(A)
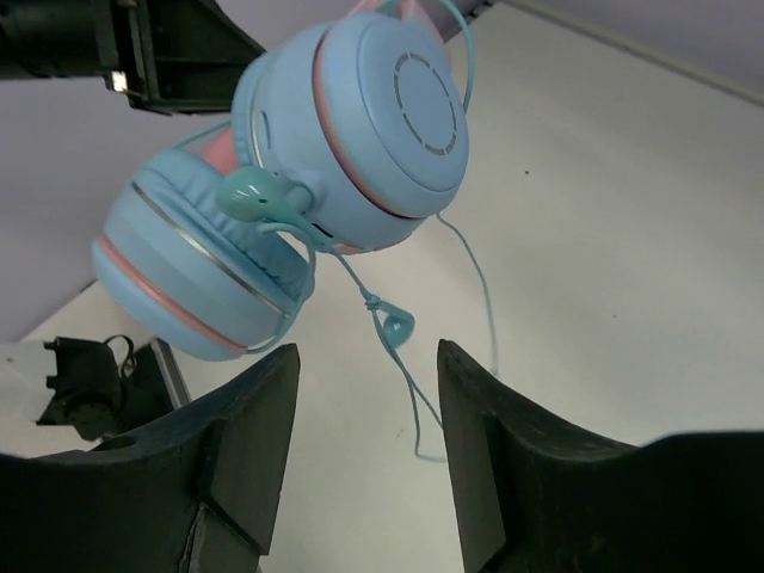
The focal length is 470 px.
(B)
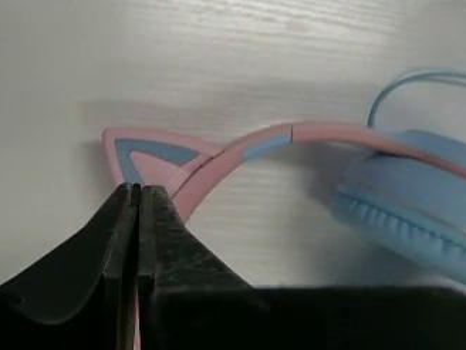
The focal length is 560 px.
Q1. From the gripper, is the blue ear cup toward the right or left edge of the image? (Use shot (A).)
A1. left

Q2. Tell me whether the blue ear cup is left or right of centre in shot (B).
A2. right

